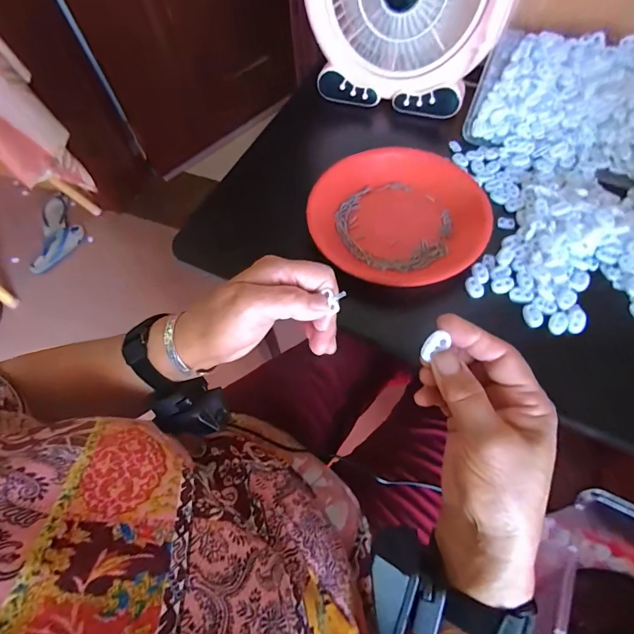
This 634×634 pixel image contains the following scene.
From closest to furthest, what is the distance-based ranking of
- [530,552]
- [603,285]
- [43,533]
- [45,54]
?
[43,533]
[530,552]
[603,285]
[45,54]

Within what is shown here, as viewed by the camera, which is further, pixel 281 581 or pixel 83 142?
pixel 83 142

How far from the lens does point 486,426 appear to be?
207 mm

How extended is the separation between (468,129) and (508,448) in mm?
435

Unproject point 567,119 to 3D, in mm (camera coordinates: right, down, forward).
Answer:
(312, -246, 459)

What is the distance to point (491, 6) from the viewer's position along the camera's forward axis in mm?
403

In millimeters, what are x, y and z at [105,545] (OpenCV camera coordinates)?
(-105, 113, 184)

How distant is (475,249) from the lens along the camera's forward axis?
14.62 inches

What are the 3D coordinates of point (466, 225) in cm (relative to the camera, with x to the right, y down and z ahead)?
(16.3, -10.0, 40.5)

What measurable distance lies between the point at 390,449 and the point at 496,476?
308mm

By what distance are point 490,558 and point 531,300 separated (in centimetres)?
25.2

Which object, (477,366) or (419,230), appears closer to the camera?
(477,366)

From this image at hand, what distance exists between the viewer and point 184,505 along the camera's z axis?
0.224 metres

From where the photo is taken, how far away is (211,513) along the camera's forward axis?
228 mm

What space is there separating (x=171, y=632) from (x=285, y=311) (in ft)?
0.571

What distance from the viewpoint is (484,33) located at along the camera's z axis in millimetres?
419

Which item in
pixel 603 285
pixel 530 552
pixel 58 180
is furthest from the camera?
pixel 58 180

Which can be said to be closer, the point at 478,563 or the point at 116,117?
the point at 478,563

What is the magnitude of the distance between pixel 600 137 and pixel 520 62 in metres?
0.139

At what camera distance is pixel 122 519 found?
20.0cm

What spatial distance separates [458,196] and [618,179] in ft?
0.644

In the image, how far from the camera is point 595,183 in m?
0.440

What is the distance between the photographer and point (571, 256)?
0.389m
